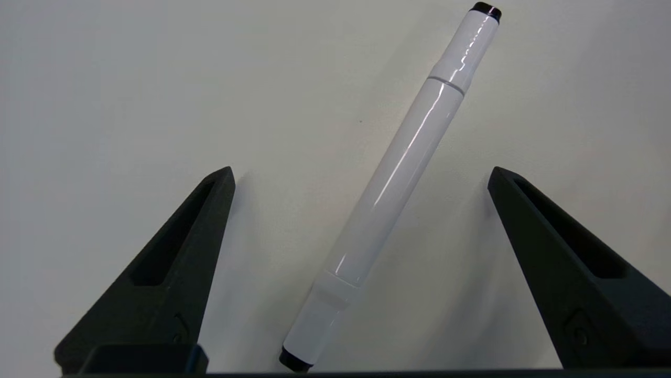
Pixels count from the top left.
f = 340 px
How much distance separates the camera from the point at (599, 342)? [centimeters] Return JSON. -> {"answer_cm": 7.0}
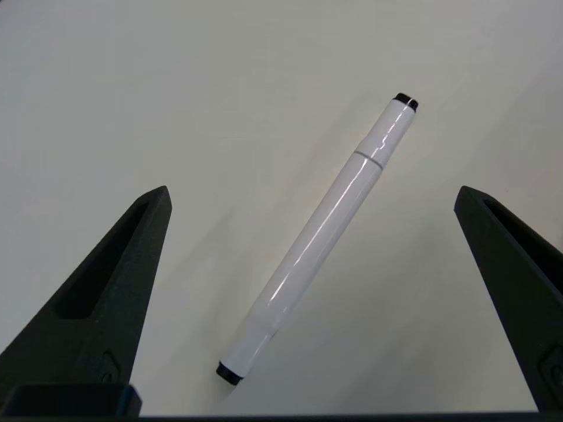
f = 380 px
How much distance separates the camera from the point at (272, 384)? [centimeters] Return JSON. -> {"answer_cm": 17.4}
